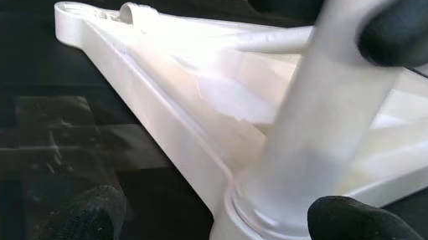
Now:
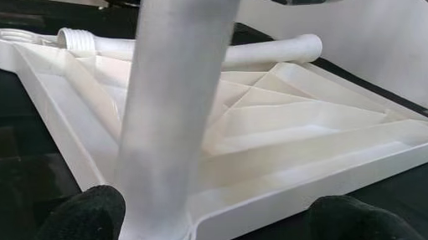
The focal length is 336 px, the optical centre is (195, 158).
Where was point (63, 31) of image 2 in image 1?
[128, 6]
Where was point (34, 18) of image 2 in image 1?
out of view
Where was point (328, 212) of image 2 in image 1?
on the gripper
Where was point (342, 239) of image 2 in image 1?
on the gripper
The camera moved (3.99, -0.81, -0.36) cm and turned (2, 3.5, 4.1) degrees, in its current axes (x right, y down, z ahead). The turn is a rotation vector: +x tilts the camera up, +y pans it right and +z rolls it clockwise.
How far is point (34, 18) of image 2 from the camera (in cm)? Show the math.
Same point in image 1: out of view, so can't triangulate
Estimated depth: about 53.9 cm
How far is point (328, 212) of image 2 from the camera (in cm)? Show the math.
Same point in image 1: it moves with the camera, so can't triangulate
Estimated depth: about 9.3 cm
